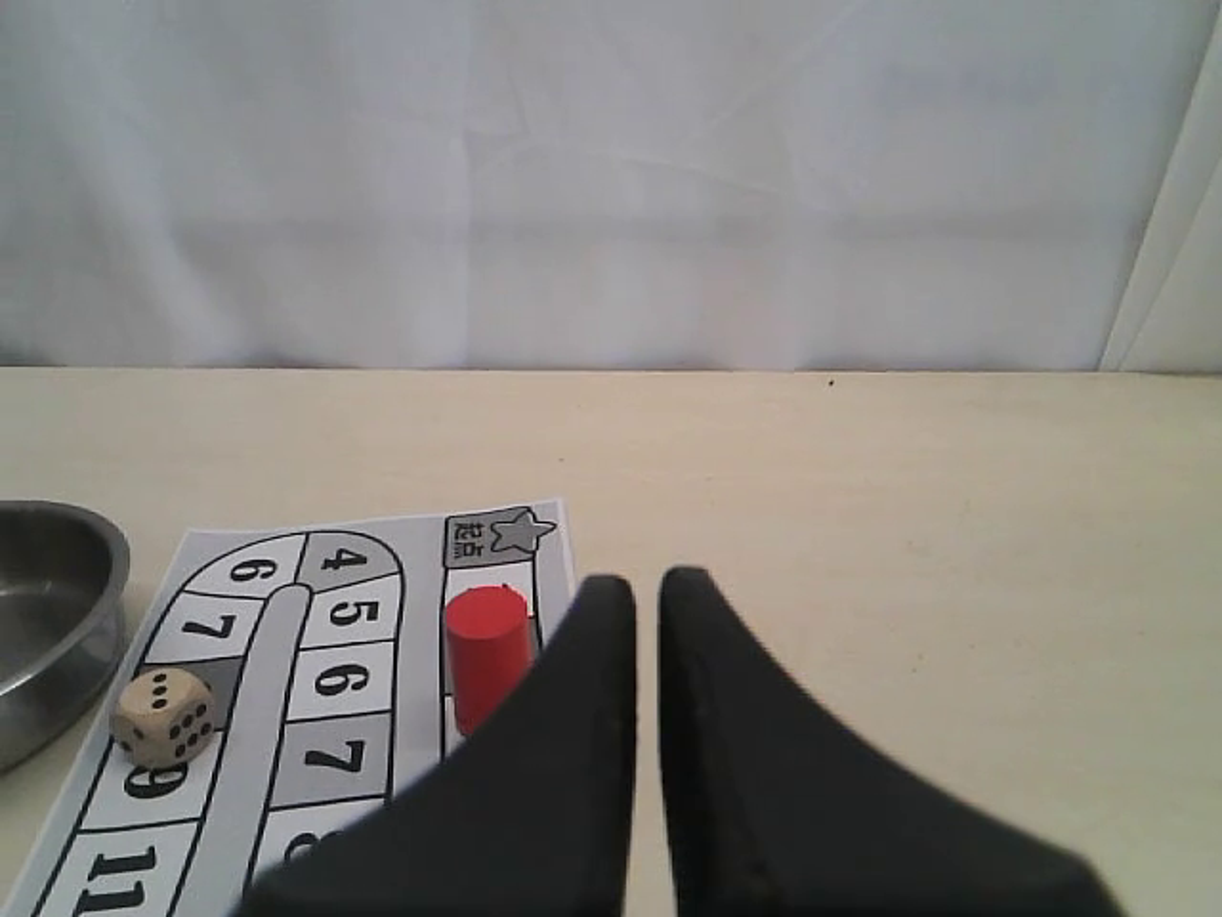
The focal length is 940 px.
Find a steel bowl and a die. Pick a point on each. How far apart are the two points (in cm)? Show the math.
Steel bowl: at (65, 558), depth: about 47.2 cm
Die: at (163, 717), depth: about 36.9 cm
Offset across the image: about 10.7 cm
Depth offset = 47.2 - 36.9 = 10.3 cm
Total distance = sqrt(offset across the image^2 + depth offset^2) = sqrt(10.7^2 + 10.3^2) = 14.9 cm
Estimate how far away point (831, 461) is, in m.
0.589
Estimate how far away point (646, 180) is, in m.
0.658
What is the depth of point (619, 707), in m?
0.084
